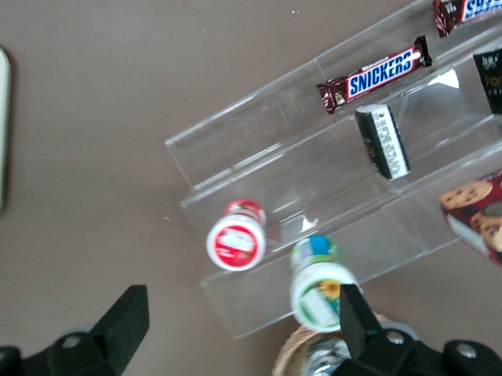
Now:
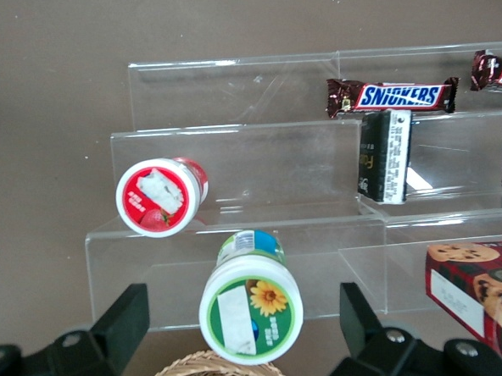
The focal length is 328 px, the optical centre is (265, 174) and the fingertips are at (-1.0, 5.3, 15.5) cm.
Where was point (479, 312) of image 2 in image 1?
[482, 241]
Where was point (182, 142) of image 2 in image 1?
[231, 189]
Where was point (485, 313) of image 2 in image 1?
[485, 242]
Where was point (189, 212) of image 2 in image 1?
[260, 245]
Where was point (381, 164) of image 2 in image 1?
[380, 152]
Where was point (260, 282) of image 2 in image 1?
[323, 281]
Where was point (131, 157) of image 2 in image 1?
[202, 213]
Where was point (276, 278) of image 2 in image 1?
[331, 276]
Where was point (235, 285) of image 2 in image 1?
[309, 289]
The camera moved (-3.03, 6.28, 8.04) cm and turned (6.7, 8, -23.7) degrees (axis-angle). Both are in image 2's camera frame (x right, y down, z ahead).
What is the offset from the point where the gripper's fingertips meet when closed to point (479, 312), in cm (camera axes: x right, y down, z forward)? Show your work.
In image 1: (482, 241)
Lens distortion: small
With the camera's turn undone = (482, 241) rotated by (-6.7, -8, 23.7) degrees = (380, 346)
Shift in x = 380 − 479 = -99 px
Pixels from centre = 380 − 265 = 115 px
Depth = (focal length × move right − pixels from centre × move ahead) ÷ shift = (328 × (-3.03) − 115 × 8.04) ÷ (-99) = (-993.84 − 924.6) ÷ (-99) = -1918.44 ÷ (-99) = 19.4 cm
Right of the camera = (x − centre x) × depth ÷ focal length = (479 − 265) × 19.4 ÷ 328 = 12.7 cm
Down from the camera = (y − centre y) × depth ÷ focal length = (312 − 174) × 19.4 ÷ 328 = 8.2 cm
Offset = (right, down, depth) − fingertips = (12.7, 8.2, 19.4) − (-1.0, 5.3, 15.5) = (13.7, 2.9, 3.9) cm
Would closing now pinch that exact spot? no
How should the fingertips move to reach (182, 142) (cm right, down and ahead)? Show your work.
In image 1: (231, 189)
Lens distortion: small
With the camera's turn undone = (231, 189) rotated by (-6.7, -8, 23.7) degrees = (173, 203)
Shift in y = 203 − 142 = 61 px
Pixels from centre = 203 − 174 = 29 px
Depth = (focal length × move down − pixels from centre × move ahead) ÷ shift = (328 × 6.28 − 29 × 8.04) ÷ 61 = (2059.84 − 233.16) ÷ 61 = 1826.68 ÷ 61 = 29.9 cm
Right of the camera = (x − centre x) × depth ÷ focal length = (182 − 265) × 29.9 ÷ 328 = -7.6 cm
Down from the camera = (y − centre y) × depth ÷ focal length = (142 − 174) × 29.9 ÷ 328 = -2.9 cm
Offset = (right, down, depth) − fingertips = (-7.6, -2.9, 29.9) − (-1.0, 5.3, 15.5) = (-6.6, -8.2, 14.4) cm
Would closing now pinch that exact spot? no
